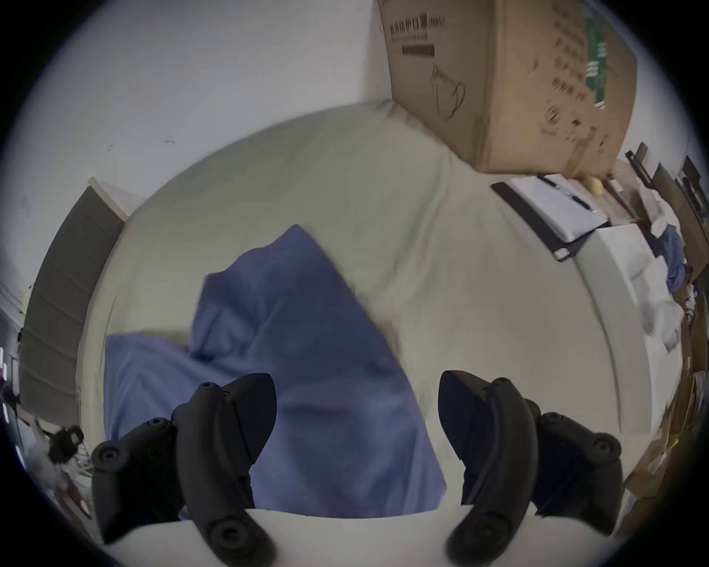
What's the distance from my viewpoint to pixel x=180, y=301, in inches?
around 10.0 in

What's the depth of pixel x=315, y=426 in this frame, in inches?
around 6.2 in

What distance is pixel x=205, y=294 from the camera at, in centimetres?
around 20.0 cm

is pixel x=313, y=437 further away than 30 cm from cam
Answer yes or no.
no

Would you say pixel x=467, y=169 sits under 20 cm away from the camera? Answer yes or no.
no

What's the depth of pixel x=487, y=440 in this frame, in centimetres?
around 4.9 cm

